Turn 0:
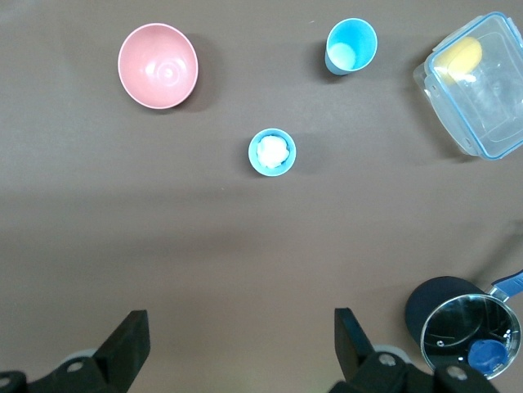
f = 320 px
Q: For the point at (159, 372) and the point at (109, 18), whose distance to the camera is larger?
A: Of the two, the point at (159, 372) and the point at (109, 18), the farther is the point at (159, 372).
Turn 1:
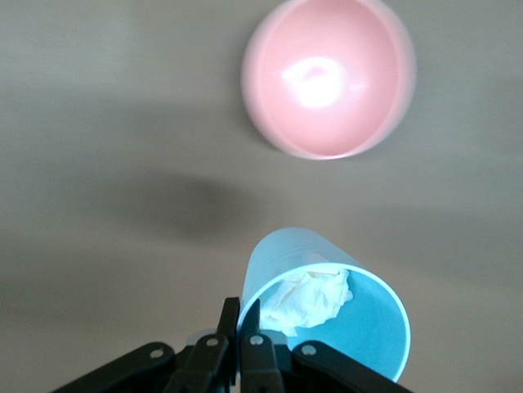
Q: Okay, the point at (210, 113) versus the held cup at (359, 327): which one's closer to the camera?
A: Of the point at (210, 113) and the held cup at (359, 327), the shallower in depth is the held cup at (359, 327).
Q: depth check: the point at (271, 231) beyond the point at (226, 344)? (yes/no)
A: yes
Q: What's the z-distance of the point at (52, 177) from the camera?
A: From where the picture was taken, the point at (52, 177) is about 34.3 centimeters away.
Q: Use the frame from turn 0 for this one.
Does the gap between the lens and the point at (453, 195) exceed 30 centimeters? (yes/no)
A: yes
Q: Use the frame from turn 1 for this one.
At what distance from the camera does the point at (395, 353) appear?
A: The camera is separated from the point at (395, 353) by 13.6 centimeters.
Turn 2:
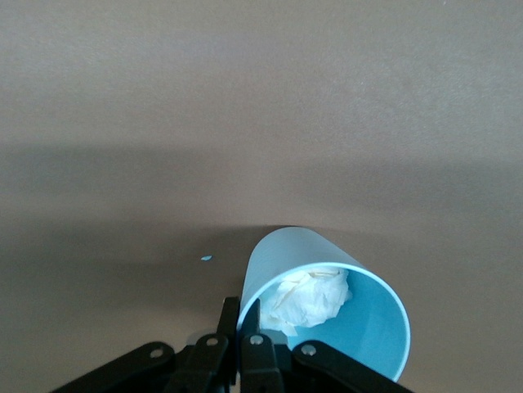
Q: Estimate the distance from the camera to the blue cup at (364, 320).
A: The blue cup at (364, 320) sits 16.5 centimeters from the camera.
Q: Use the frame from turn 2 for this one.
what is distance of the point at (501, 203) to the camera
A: From where the picture was taken, the point at (501, 203) is about 20.5 centimeters away.
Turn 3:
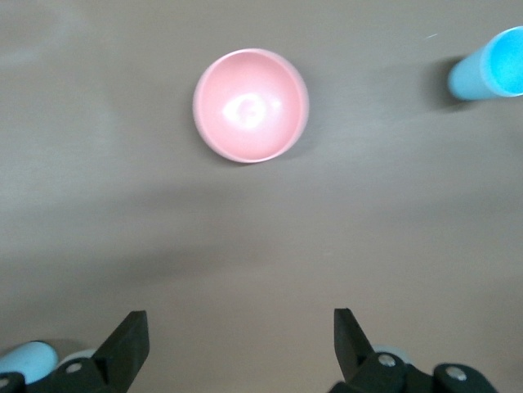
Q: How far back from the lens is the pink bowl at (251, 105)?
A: The pink bowl at (251, 105) sits 42.4 centimeters from the camera.
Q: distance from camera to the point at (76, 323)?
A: The range from the camera to the point at (76, 323) is 46.7 centimeters.
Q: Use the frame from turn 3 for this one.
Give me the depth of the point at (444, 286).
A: The point at (444, 286) is at a depth of 47.7 centimeters.
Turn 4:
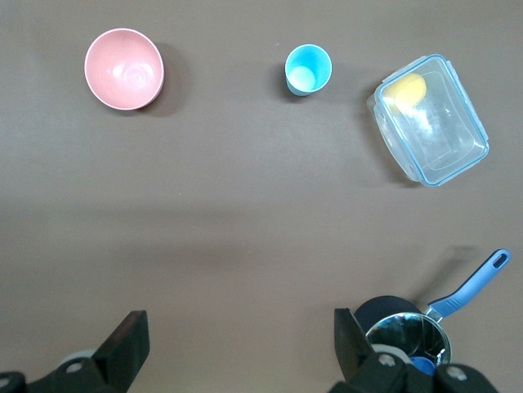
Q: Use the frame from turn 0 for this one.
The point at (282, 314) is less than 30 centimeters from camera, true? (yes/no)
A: no
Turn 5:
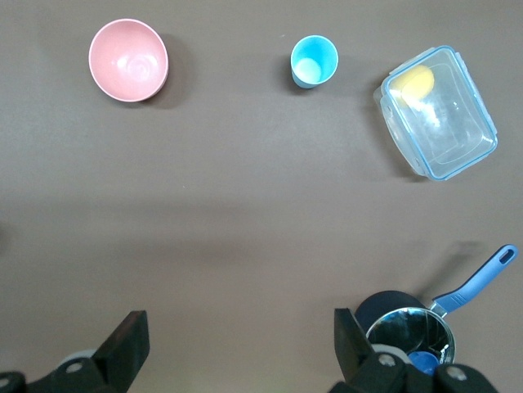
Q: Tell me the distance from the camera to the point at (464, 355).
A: The z-distance from the camera to the point at (464, 355) is 65.8 centimeters.
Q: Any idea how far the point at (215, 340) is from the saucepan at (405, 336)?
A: The segment joining the point at (215, 340) and the saucepan at (405, 336) has a length of 37.8 centimeters.
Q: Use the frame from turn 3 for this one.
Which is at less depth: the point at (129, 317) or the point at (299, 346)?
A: Weighing the point at (129, 317) against the point at (299, 346) for camera distance, the nearer is the point at (129, 317).
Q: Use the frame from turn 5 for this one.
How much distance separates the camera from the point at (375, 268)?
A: From where the picture was taken, the point at (375, 268) is about 63.4 centimeters away.
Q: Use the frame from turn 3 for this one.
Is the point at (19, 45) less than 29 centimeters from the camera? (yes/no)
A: no
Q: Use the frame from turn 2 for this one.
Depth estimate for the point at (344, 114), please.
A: The point at (344, 114) sits 19.2 centimeters from the camera.
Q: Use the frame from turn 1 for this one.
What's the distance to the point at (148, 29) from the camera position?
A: The camera depth at the point at (148, 29) is 30.4 centimeters.
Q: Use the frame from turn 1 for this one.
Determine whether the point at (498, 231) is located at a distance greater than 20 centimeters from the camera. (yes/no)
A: yes
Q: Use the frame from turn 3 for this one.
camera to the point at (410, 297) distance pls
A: Relative to the camera, the point at (410, 297) sits at a depth of 47.8 centimeters.
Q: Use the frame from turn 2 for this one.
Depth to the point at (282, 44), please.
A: Looking through the camera, the point at (282, 44) is about 18.3 centimeters away.
